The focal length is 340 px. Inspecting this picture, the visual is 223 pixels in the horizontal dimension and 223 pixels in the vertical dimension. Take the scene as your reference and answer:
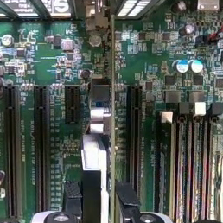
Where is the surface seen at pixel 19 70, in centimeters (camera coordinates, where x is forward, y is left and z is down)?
(22.0, 6.1, -2.7)

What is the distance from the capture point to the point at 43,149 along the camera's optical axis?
0.744ft

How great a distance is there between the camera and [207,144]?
234mm

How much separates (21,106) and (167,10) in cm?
11.4

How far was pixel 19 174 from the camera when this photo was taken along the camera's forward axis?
0.747 feet

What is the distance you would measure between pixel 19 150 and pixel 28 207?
0.04 metres

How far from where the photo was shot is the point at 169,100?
228mm

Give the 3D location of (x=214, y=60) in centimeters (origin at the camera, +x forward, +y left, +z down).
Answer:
(23.1, -6.7, -3.3)

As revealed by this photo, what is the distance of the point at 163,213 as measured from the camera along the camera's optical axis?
0.778ft

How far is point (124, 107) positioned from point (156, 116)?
0.02 meters

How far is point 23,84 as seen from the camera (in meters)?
0.22

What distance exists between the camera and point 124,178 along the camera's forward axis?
233 millimetres

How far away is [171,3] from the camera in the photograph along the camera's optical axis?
0.22 metres

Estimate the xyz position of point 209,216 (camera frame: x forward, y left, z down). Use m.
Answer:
(0.240, -0.065, 0.071)

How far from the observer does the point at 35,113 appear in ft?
0.73

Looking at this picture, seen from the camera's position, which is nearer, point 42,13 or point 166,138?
point 42,13

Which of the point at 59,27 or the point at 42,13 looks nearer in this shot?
the point at 42,13

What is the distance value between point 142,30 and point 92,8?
0.218 feet

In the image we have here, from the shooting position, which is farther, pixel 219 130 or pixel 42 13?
pixel 219 130

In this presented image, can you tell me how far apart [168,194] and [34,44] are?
13.5 centimetres

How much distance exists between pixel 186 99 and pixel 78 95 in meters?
0.07
